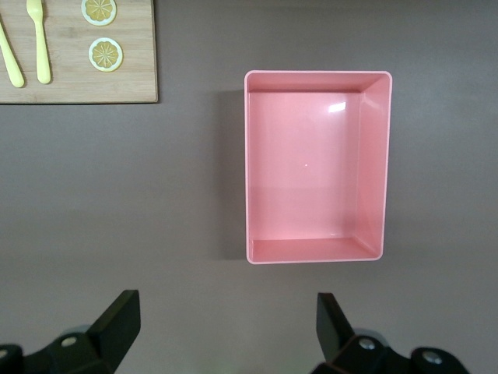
the pink bin seen at (x=317, y=125) width across (mm): 255
the pink bin seen at (x=317, y=125) observed depth (mm): 590
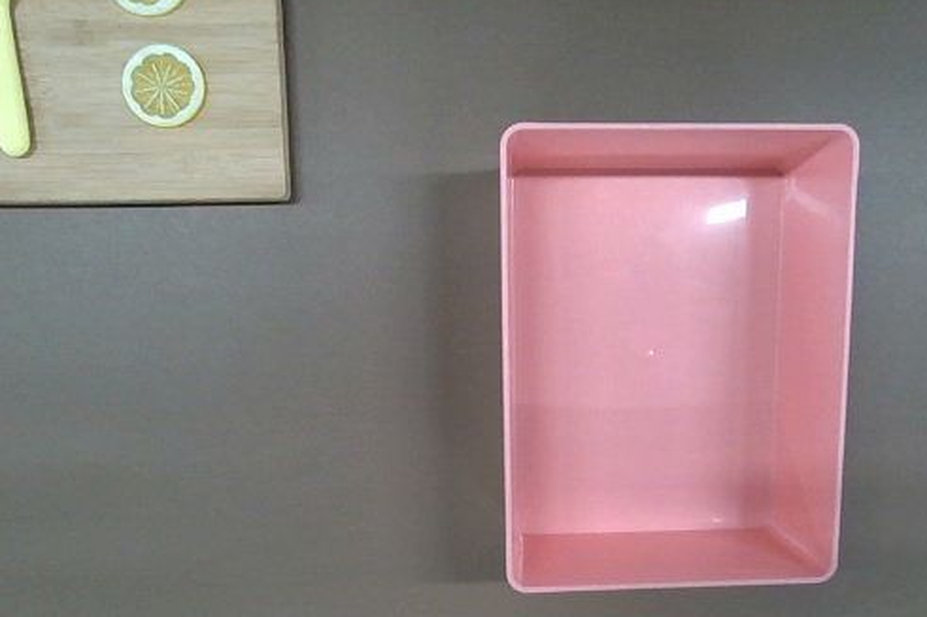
the pink bin seen at (x=678, y=255) observed depth (mm): 590
